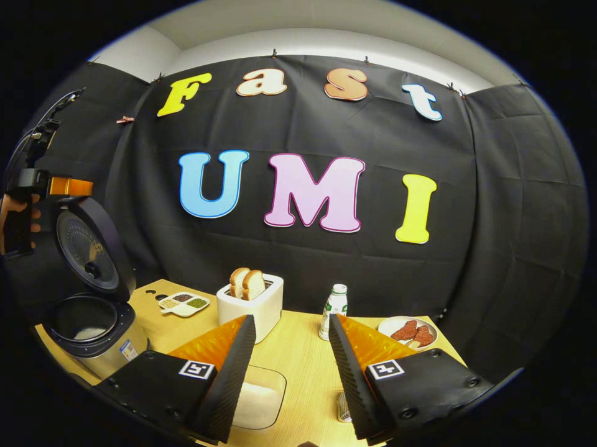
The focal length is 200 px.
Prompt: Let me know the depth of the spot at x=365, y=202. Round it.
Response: 69 centimetres

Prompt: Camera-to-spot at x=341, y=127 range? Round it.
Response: 69 centimetres

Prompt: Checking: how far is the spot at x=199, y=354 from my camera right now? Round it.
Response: 8 centimetres

